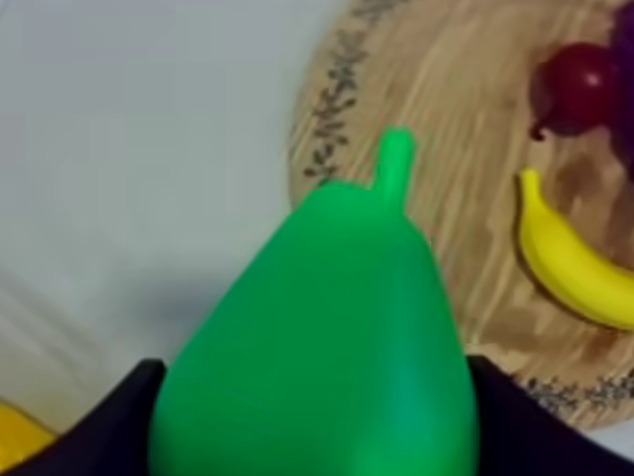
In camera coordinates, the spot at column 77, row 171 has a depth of 16.3 in.
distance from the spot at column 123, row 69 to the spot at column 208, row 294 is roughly 6.6 in
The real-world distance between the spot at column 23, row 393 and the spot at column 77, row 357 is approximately 2.6 in.
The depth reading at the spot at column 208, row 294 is 15.8 in.
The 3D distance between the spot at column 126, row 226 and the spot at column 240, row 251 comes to 3.3 in.
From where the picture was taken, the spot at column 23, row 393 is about 16.9 in away.
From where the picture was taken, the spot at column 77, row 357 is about 16.5 in away.
